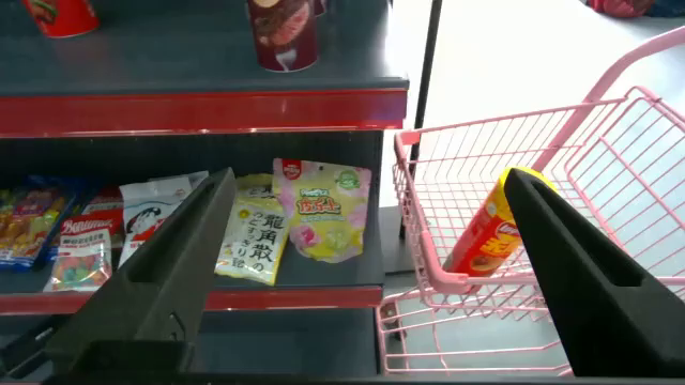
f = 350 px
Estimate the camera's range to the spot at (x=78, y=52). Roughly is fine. 421mm
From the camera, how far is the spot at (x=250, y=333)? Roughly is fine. 990mm
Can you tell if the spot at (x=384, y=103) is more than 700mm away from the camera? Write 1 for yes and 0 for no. 0
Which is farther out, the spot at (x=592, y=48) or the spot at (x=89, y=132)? the spot at (x=592, y=48)
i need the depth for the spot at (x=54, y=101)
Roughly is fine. 352mm
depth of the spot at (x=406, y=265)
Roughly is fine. 1254mm
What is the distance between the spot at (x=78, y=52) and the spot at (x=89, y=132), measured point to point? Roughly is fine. 135mm
